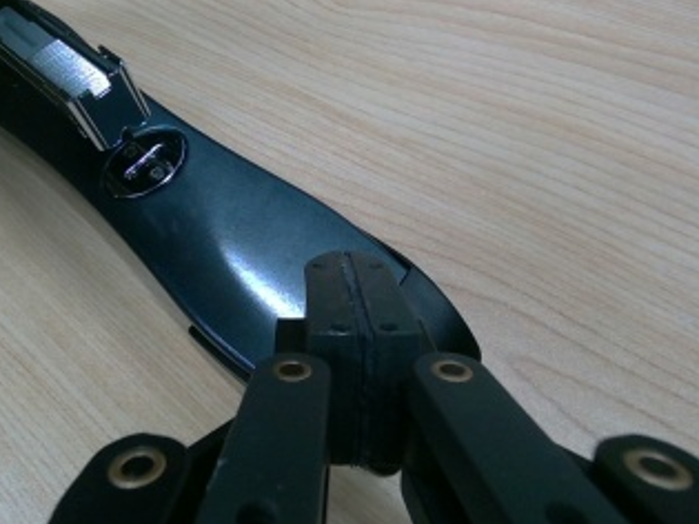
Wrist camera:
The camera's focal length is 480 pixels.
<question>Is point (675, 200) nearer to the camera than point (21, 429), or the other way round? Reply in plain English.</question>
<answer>Going with point (21, 429).</answer>
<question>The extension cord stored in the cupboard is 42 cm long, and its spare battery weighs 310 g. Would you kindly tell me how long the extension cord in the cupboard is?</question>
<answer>42 cm</answer>
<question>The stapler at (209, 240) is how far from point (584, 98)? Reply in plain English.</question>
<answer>Around 12.9 centimeters.</answer>
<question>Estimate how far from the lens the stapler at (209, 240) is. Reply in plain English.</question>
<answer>Roughly 12.8 centimeters from the viewpoint.</answer>
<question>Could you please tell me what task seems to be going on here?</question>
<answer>Grasping or handling a stapler</answer>
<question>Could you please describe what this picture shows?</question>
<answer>A black gripper with brass-coloured rings at its joints is positioned over the end of a dark, glossy stapler lying on a light wood-grain surface.</answer>
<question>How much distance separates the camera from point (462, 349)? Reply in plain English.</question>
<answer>Its depth is about 9.6 centimeters.</answer>
